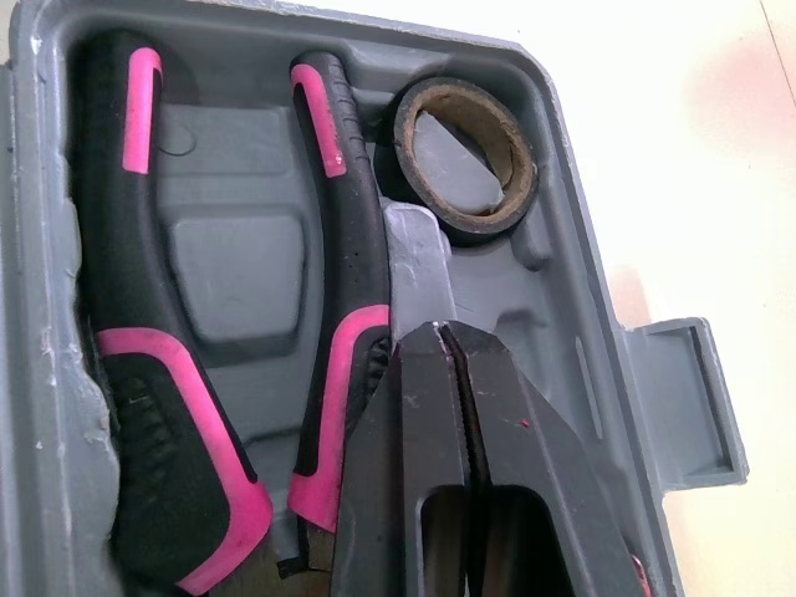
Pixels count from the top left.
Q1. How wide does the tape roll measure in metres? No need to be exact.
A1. about 0.04 m

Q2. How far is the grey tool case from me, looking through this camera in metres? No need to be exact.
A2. about 0.11 m

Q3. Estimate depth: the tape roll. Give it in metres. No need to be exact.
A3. about 0.12 m

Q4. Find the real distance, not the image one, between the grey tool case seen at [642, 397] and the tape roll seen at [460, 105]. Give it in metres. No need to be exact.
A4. about 0.08 m

